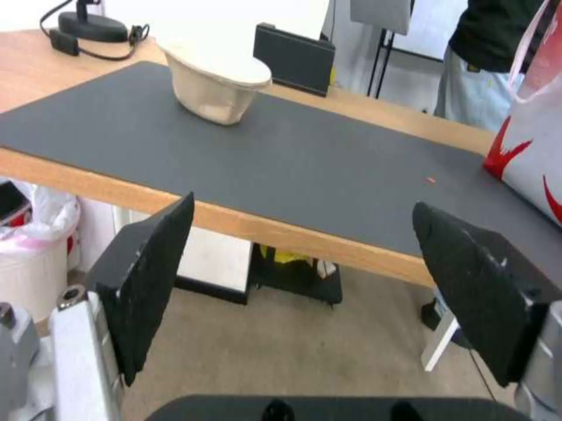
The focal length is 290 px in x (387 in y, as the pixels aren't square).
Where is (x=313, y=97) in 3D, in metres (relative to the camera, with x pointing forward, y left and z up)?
(0.686, -0.081, 0.208)

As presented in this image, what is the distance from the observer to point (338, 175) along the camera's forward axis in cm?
39.8

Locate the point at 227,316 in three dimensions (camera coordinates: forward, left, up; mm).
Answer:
(1183, 217, -323)

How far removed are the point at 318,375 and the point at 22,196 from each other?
3.552 ft

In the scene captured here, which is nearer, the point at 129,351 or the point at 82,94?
the point at 129,351

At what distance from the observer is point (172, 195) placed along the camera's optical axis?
29.1cm

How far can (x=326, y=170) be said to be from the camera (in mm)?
403

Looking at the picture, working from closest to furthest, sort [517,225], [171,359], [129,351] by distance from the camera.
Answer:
[129,351]
[517,225]
[171,359]

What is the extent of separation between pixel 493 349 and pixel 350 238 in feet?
0.707

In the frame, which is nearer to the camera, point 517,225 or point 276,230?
point 276,230

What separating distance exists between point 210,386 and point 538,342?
103.7 cm

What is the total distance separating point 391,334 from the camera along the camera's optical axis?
4.234ft

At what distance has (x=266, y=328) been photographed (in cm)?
117.6

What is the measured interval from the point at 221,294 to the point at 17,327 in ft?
3.956

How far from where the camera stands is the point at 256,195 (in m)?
0.322

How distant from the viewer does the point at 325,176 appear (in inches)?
15.24

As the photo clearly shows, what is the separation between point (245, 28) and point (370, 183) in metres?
0.597

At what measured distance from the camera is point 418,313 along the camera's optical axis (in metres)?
1.425

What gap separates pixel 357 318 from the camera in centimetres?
130.9

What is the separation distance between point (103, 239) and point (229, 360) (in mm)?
600

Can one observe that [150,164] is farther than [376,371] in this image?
No

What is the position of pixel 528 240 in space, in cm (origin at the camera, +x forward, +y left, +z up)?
(37.1, -32.8, -2.7)

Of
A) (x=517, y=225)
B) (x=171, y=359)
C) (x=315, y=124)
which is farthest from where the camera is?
(x=171, y=359)
